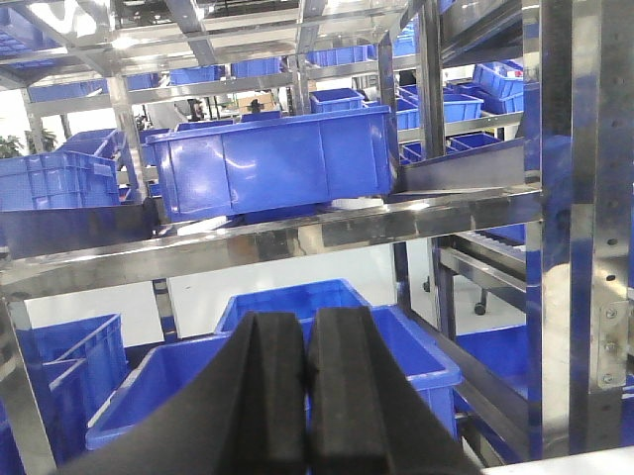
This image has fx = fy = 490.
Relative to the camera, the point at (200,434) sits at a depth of 2.7 inches.
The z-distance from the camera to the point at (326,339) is 3.8 inches.
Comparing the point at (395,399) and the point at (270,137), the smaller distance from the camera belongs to the point at (395,399).
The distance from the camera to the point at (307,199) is 37.6 inches.
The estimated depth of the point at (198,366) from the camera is 36.4 inches.
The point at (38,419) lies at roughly 22.6 inches from the camera.
